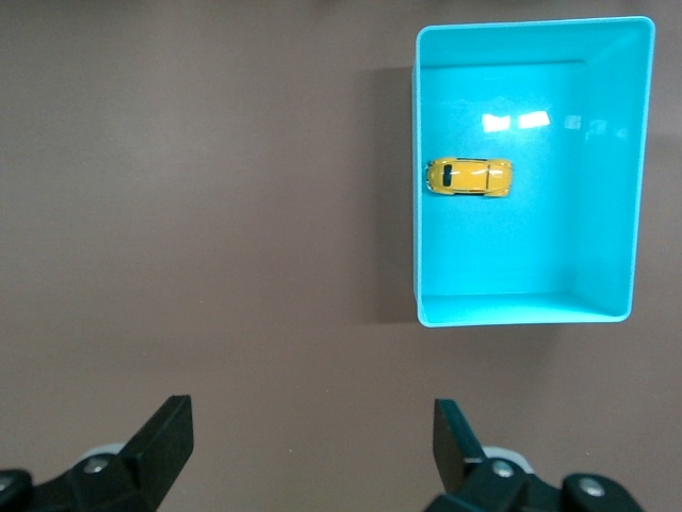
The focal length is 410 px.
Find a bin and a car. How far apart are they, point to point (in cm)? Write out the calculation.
Bin: at (638, 172), depth ≈ 41.3 cm
Car: at (469, 176), depth ≈ 50.8 cm
Difference across the image ≈ 14.4 cm
Depth difference = 50.8 - 41.3 = 9.5 cm
Distance = sqrt(difference across the image^2 + depth difference^2) = sqrt(14.4^2 + 9.5^2) = 17.3 cm
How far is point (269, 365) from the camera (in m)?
0.589
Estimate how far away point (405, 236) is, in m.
0.556
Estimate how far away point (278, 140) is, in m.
0.540
